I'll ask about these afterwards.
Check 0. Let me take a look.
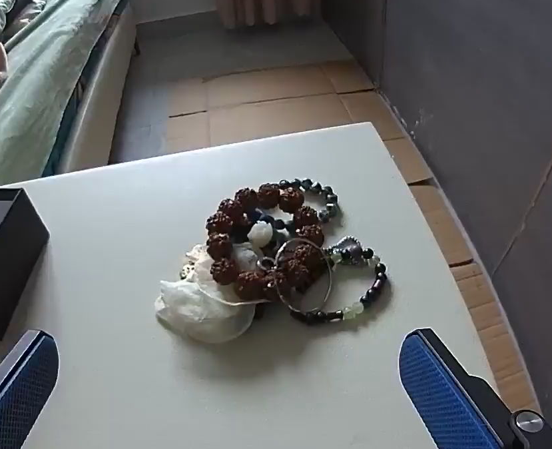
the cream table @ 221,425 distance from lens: 8.9 in
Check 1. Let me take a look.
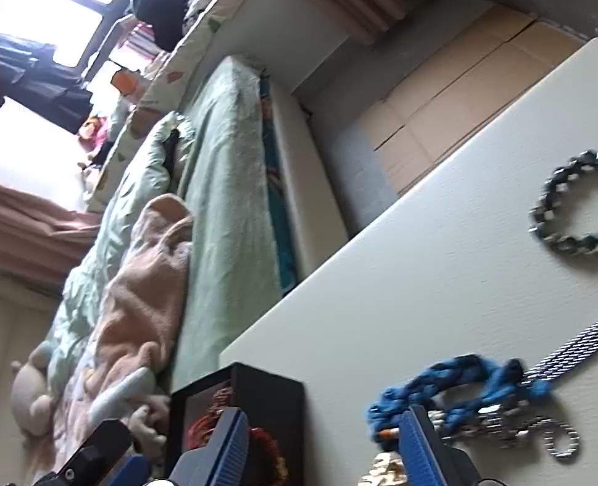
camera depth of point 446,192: 9.3 in
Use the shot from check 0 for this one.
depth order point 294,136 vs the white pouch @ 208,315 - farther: Point 294,136
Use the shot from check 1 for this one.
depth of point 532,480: 4.6 in
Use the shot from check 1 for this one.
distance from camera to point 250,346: 13.3 in
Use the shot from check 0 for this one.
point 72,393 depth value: 9.4 in
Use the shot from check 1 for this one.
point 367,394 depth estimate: 8.4 in
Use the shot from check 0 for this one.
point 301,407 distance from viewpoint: 9.2 in
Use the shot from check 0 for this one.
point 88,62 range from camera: 35.9 in
